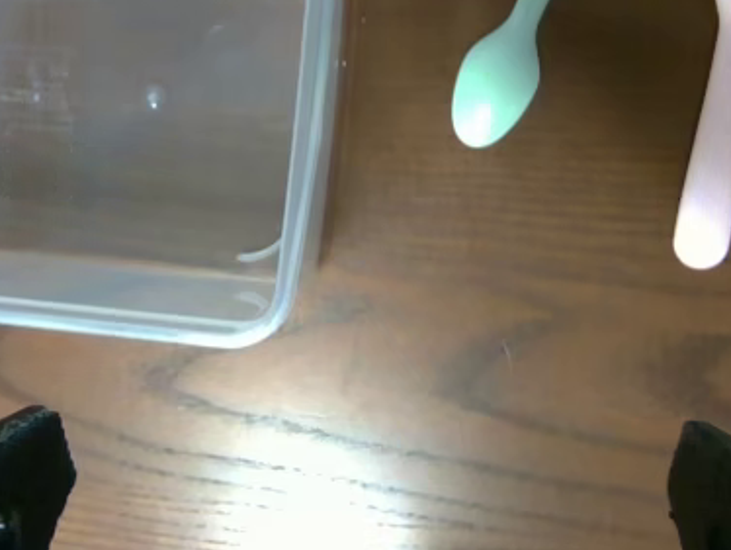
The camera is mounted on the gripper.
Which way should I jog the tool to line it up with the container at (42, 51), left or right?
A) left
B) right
A) left
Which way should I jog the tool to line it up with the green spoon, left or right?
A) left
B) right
B) right
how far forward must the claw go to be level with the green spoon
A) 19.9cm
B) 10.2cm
A) 19.9cm
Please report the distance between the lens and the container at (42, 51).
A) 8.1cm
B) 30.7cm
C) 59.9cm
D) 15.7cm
B) 30.7cm
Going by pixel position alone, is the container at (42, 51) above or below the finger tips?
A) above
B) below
A) above
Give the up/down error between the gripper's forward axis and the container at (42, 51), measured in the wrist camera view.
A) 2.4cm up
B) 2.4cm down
A) 2.4cm up
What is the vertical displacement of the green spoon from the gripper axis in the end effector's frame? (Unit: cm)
1.9cm up
